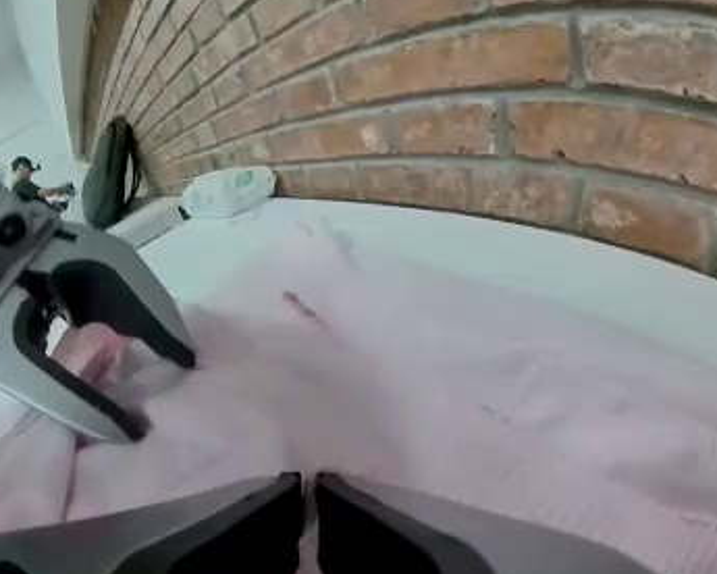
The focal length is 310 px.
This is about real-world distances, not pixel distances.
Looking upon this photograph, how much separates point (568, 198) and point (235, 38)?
0.479 metres

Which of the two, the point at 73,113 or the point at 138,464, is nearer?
the point at 138,464

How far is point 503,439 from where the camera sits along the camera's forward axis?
0.370 feet

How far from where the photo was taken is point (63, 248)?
126 millimetres

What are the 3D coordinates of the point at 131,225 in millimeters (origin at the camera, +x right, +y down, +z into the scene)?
(-729, -221, 864)

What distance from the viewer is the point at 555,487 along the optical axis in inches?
3.63

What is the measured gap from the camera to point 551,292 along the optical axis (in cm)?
18.6

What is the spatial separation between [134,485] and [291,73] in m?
0.459

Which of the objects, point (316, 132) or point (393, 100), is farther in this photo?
point (316, 132)

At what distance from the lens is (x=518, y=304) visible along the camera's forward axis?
0.181 meters

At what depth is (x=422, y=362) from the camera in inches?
6.07

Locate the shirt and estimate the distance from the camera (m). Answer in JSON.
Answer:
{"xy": [508, 392], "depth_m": 0.131}

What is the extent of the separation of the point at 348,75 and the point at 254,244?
0.723 ft

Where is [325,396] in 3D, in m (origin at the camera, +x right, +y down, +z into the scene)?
(-0.015, 0.053, 0.147)

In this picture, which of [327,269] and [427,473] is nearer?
[427,473]

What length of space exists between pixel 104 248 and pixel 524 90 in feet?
1.051

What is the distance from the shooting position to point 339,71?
12.94 inches

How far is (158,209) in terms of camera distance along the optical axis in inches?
36.45
